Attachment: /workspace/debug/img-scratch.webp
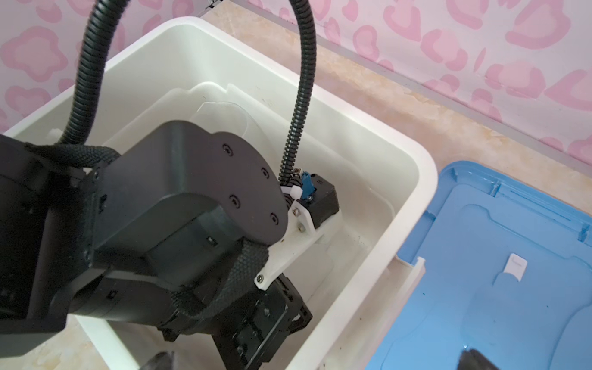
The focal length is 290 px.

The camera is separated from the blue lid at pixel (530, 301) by 29.7cm.
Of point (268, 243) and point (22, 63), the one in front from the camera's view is point (268, 243).
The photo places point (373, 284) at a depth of 17.3cm.
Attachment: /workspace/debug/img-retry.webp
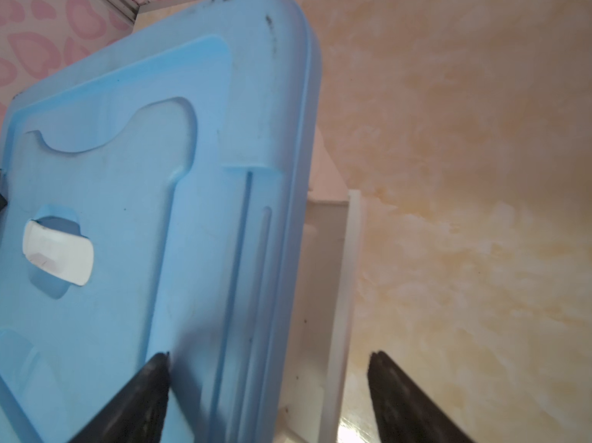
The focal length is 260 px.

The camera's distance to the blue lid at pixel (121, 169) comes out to 12.0cm.
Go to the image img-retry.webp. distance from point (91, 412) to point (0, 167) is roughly 25.9cm
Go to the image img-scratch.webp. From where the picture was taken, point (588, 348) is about 26.8cm away.
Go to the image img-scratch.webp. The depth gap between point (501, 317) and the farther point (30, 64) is 26.5cm.
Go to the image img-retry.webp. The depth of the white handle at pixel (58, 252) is 13.8cm.
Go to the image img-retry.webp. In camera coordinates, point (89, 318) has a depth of 12.1cm.
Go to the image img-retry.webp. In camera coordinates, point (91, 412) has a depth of 11.0cm.
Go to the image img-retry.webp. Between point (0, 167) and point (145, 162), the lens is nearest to point (145, 162).
